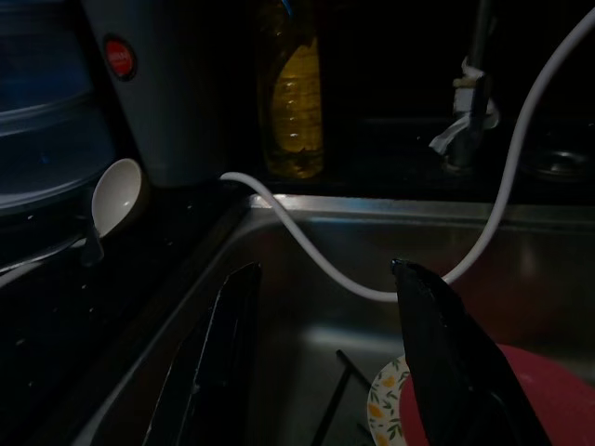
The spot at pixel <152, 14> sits 37.8 cm from the camera.
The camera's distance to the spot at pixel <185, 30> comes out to 40.1 cm.
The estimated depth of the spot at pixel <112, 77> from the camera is 42.3 cm.
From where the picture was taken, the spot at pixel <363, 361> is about 49.0 cm away.
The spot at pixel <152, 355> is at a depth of 29.9 cm.
